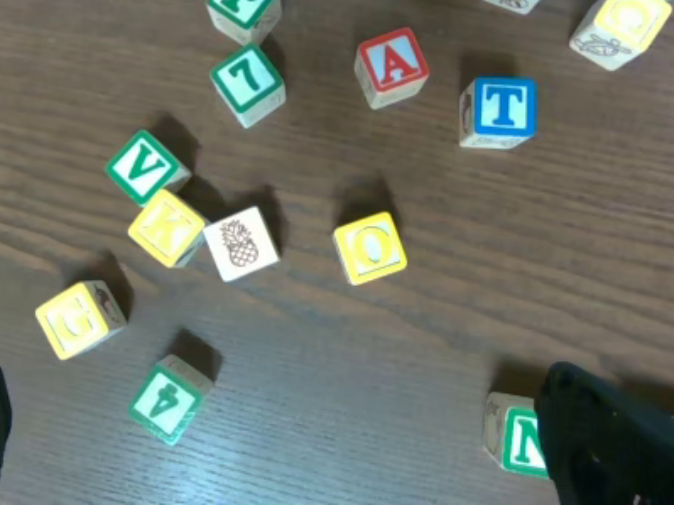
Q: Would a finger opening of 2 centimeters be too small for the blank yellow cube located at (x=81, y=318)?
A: yes
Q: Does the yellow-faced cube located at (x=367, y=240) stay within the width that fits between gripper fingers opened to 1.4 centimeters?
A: no
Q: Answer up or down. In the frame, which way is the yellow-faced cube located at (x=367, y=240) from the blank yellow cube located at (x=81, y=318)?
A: up
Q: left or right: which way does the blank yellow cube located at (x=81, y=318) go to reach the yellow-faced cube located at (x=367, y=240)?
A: right
